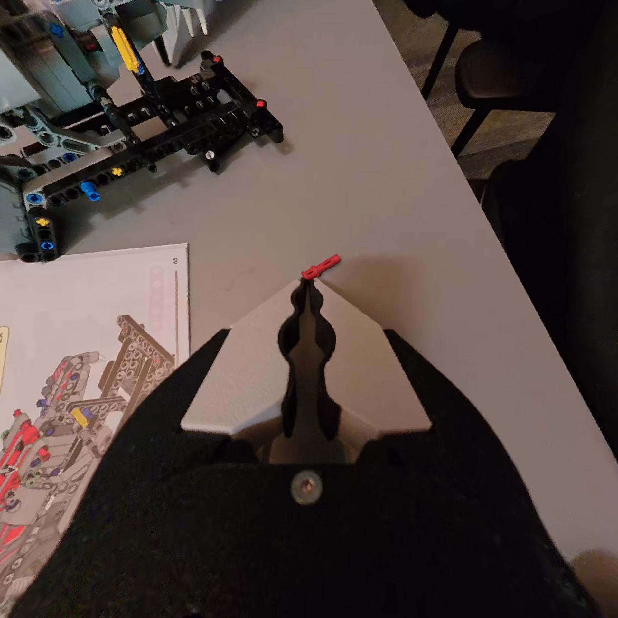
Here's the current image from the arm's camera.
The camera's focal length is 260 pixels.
1. What's the depth of pixel <91, 261> in this frame (centimetres)? Number only.
15.3
2. hey which is further back, pixel <466, 487> or pixel <203, 69>
pixel <203, 69>
3. which of pixel <274, 327> and pixel <132, 214> does the camera see from farther away
pixel <132, 214>
4. depth from camera for pixel <326, 342>
[centimetres] Number only.
10.3
